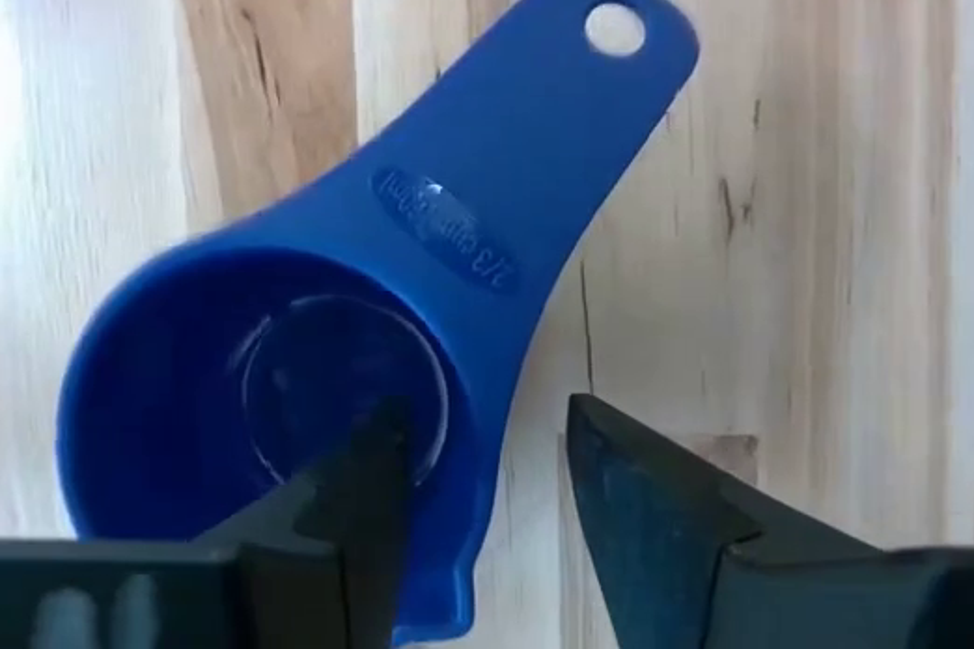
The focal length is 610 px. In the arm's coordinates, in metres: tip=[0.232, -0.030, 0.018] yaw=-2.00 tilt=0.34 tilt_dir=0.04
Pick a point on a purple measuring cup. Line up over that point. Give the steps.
Purple measuring cup: pixel (275, 372)
Spot straight below the gripper: (500, 423)
Error right in the picture: about -0.053 m
Error up in the picture: about 0.006 m
Picture right, in the arm's axes = (cos(yaw), sin(yaw)) = (cos(-2.00), sin(-2.00)) = (-0.416, -0.909)
Picture up, in the arm's axes = (-sin(yaw), cos(yaw)) = (0.909, -0.416)
Move = error right * picture right + error up * picture up = -0.053 * (-0.416, -0.909) + 0.006 * (0.909, -0.416) = (0.028, 0.046) m
Goal = tip + move = (0.232, -0.030) + (0.028, 0.046) = (0.260, 0.016) m
Distance to move = sqrt(0.028^2 + 0.046^2) = 0.054 m
Lined up before moving (within 0.02 m)? 0.054 >= 0.02, so no
